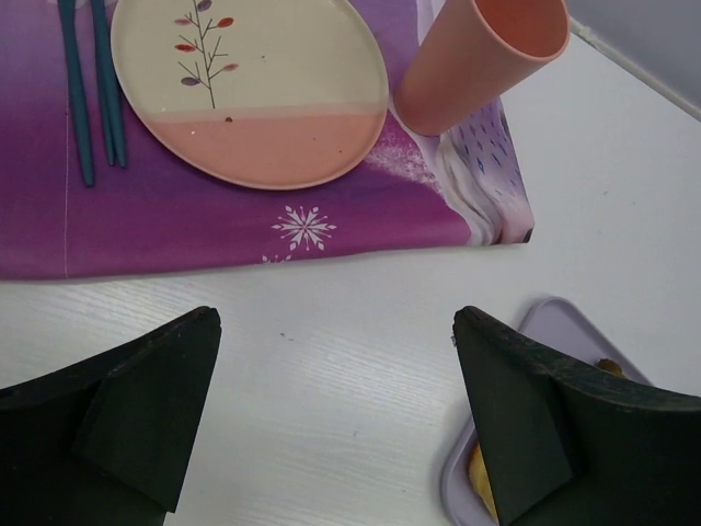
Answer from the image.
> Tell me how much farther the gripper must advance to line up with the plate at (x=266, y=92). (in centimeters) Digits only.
22.9
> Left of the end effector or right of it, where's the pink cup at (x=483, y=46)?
right
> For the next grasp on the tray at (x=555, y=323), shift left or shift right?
right
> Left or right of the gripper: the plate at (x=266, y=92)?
left
